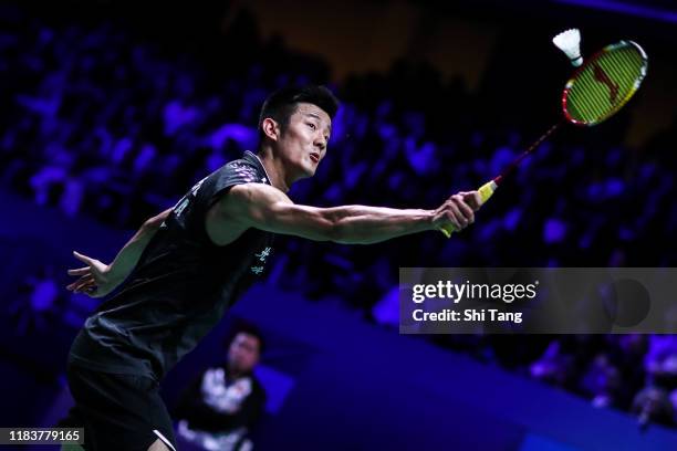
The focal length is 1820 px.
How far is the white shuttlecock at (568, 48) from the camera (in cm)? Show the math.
Edges: (574, 28), (574, 66)
Physical size ≈ 12.8 cm
Size in pixels = 66 − 28 = 38 px
Depth = focal length × physical size / size in pixels = 1820 × 12.8 / 38 = 613.1 cm
